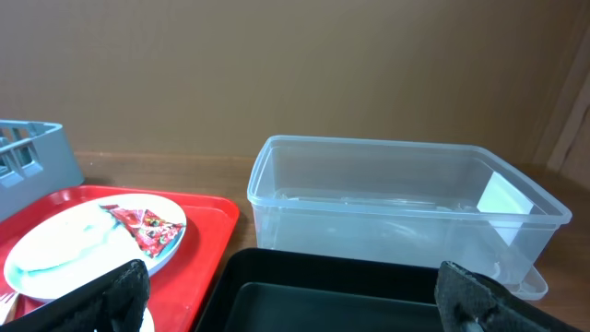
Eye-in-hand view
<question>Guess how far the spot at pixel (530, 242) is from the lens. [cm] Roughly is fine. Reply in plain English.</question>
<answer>The spot at pixel (530, 242) appears at a camera distance of 29 cm.</answer>
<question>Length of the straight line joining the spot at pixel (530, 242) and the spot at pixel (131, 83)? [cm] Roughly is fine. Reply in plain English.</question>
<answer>Taking depth into account, the spot at pixel (530, 242) and the spot at pixel (131, 83) are 66 cm apart.</answer>
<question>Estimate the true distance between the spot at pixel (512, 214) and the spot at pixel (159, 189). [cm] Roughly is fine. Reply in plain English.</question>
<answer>Taking depth into account, the spot at pixel (512, 214) and the spot at pixel (159, 189) are 48 cm apart.</answer>
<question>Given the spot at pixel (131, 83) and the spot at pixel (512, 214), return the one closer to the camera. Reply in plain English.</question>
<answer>Of the spot at pixel (131, 83) and the spot at pixel (512, 214), the shallower in depth is the spot at pixel (512, 214).</answer>
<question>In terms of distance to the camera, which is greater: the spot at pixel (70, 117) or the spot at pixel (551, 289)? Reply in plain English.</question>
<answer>Seen from the camera, of the spot at pixel (70, 117) and the spot at pixel (551, 289) the further one is the spot at pixel (70, 117).</answer>
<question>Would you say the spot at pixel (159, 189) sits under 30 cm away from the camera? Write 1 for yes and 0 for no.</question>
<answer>0</answer>
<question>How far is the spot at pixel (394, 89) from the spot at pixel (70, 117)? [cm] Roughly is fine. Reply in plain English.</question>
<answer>distance from the spot at pixel (394, 89) to the spot at pixel (70, 117) is roughly 65 cm</answer>
